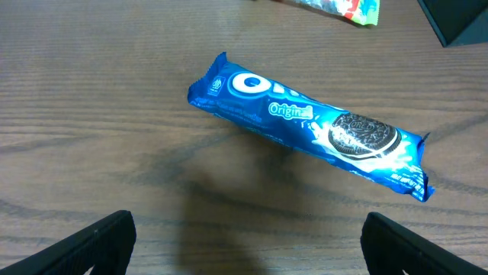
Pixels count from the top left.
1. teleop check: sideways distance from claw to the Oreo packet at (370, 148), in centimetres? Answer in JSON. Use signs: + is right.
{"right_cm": 8.4}
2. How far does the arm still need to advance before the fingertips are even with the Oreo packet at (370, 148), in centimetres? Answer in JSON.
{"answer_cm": 7.6}
